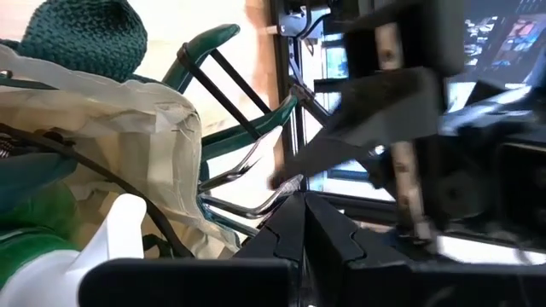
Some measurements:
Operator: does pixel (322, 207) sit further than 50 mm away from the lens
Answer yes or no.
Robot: Yes.
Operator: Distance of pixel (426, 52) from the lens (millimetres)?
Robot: 128 mm from the camera.
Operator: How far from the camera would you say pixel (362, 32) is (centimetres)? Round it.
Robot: That's 15 cm.
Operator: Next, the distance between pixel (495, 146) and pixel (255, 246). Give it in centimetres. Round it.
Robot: approx 14 cm
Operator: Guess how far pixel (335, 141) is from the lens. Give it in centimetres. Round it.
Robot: About 14 cm from the camera.
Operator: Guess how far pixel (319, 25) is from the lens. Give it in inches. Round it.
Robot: Close to 19 in.
